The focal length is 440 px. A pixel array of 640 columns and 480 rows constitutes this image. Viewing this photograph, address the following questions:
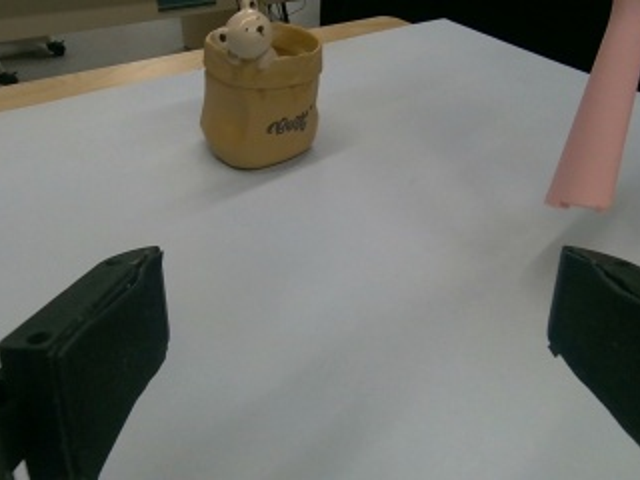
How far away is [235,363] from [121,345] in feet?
0.42

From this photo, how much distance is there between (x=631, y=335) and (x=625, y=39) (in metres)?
0.20

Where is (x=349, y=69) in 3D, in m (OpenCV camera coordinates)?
(0.030, -0.182, 0.462)

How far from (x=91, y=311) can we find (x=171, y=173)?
9.66 inches

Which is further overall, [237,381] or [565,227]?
[565,227]

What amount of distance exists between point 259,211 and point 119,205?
0.284 feet

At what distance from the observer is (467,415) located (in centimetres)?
18.9

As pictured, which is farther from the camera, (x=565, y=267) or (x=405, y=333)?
(x=405, y=333)

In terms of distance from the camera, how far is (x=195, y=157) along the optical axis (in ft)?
1.02

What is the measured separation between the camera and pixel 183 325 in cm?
20.8

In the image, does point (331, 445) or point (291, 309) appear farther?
point (291, 309)

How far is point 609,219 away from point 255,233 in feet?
0.81

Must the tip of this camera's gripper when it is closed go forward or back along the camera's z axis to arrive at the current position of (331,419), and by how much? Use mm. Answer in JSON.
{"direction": "forward", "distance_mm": 68}

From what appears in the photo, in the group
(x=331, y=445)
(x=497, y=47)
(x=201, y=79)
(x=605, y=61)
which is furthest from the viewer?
(x=497, y=47)

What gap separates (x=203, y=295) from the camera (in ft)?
0.73

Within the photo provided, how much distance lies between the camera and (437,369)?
0.673ft

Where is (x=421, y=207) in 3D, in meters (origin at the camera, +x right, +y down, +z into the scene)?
(0.068, -0.022, 0.296)

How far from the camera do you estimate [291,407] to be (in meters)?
0.18

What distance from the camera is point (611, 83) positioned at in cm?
21.5

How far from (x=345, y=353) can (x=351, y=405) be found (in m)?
0.03

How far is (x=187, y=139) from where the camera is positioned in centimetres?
32.9

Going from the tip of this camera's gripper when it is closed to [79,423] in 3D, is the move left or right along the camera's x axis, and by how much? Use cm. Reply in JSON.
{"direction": "left", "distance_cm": 4.2}

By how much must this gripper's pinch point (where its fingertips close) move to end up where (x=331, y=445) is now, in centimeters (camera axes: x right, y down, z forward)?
(-0.3, 7.5, 6.0)

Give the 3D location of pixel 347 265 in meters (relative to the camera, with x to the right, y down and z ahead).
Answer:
(0.015, 0.014, 0.248)

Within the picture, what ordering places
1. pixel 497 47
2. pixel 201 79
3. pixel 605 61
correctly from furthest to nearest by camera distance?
pixel 497 47, pixel 201 79, pixel 605 61

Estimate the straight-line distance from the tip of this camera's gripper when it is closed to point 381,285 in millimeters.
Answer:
130

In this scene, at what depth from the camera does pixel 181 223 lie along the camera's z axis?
0.854ft
